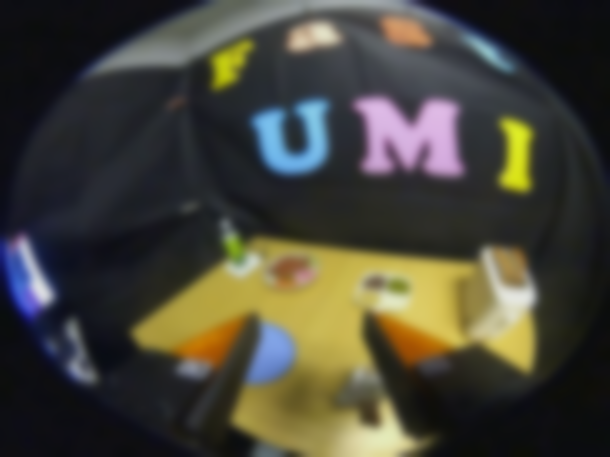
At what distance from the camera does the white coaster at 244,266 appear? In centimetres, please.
76.8
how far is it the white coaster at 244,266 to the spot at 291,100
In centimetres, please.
73.5
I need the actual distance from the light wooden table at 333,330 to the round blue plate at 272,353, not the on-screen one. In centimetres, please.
15.6
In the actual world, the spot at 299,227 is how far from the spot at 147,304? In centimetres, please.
98.0
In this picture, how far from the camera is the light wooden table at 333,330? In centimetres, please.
43.5
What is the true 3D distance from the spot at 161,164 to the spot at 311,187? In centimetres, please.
85.5
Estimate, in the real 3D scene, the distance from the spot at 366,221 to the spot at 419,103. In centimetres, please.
51.7
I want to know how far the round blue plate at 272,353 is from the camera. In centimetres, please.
38.0
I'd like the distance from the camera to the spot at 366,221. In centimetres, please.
73.7
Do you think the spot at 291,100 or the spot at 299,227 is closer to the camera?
spot at 291,100
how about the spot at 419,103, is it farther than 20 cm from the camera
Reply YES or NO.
YES
